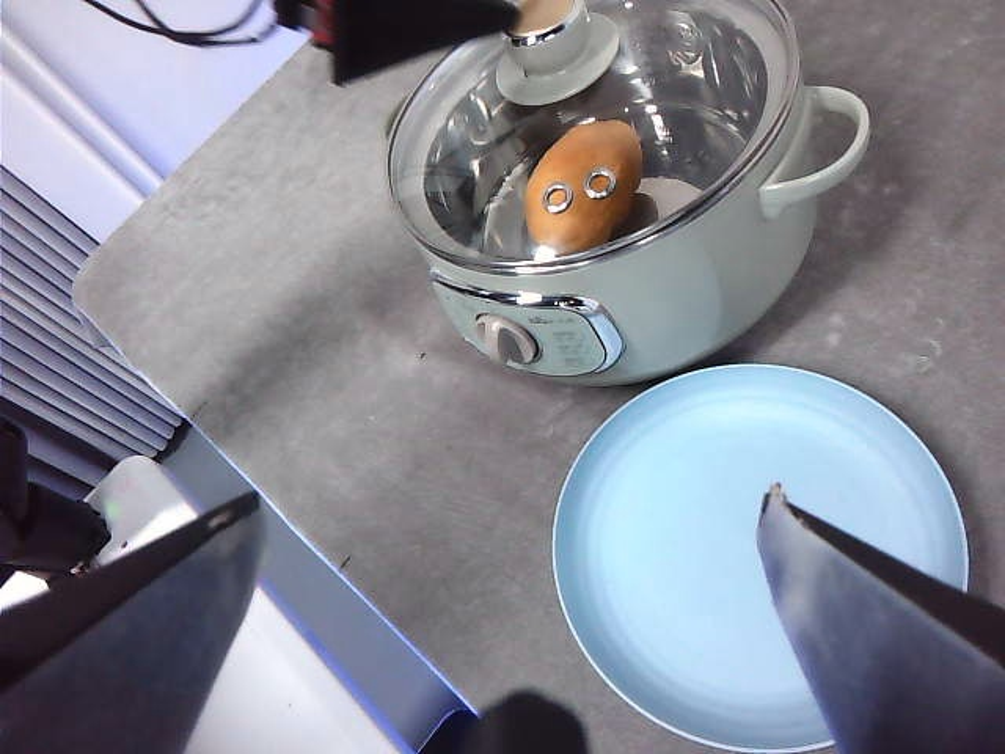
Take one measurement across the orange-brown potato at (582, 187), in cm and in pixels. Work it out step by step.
Physical span ≈ 6.7 cm
Opposite edges: (528, 187), (636, 187)
Span in pixels = 636 − 528 = 108 px
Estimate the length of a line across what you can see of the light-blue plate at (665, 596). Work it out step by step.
Physical span ≈ 19.9 cm
Opposite edges: (620, 693), (874, 401)
Span in pixels = √((874 − 620)² + (693 − 401)²) = 387 px
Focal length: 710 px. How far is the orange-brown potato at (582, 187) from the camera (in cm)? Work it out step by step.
Depth = focal length × physical span ÷ span in pixels = 710 × 6.7 ÷ 108 = 44.0 cm
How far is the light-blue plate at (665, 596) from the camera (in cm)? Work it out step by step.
Depth = focal length × physical span ÷ span in pixels = 710 × 19.9 ÷ 387 = 36.5 cm
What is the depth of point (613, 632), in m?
0.377
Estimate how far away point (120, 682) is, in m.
0.088
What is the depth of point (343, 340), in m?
0.577
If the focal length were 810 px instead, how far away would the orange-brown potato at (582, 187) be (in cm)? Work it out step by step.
Depth = focal length × physical span ÷ span in pixels = 810 × 6.7 ÷ 108 = 50.2 cm
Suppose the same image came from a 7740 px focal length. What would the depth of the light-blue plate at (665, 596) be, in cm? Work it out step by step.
Depth = focal length × physical span ÷ span in pixels = 7740 × 19.9 ÷ 387 = 398.0 cm
